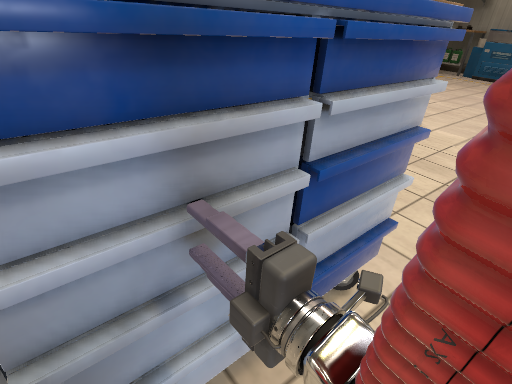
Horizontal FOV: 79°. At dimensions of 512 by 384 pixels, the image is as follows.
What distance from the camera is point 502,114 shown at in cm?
6.9

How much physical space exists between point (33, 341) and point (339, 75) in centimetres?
57.7

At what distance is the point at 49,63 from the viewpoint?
26.8 cm

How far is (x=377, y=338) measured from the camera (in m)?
0.156

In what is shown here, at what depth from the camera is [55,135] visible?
0.981 feet

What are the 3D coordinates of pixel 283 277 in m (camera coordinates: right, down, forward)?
(0.023, 0.070, 0.257)

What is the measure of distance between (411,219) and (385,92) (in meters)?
1.228

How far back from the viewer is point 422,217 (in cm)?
166.4

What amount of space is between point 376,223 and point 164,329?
0.691 metres

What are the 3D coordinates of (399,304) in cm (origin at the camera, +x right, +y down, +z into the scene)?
(5.9, 4.7, 12.9)

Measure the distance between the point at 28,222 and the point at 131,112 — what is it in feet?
0.490

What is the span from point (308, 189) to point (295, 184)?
9.7 cm

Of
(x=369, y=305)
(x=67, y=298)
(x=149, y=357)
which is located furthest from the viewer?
(x=369, y=305)

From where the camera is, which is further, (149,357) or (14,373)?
(149,357)

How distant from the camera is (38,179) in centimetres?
30.0

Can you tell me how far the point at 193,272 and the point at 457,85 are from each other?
6781 millimetres

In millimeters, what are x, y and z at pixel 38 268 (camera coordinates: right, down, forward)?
(-221, 78, 317)

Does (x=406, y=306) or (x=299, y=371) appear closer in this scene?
(x=406, y=306)

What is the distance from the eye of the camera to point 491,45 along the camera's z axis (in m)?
6.231

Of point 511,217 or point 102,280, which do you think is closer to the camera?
point 511,217

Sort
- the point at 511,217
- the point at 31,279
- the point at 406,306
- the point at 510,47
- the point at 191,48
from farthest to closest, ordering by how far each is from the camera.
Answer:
the point at 510,47, the point at 191,48, the point at 31,279, the point at 406,306, the point at 511,217

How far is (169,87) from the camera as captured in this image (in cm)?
34.7

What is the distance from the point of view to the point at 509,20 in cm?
648.4
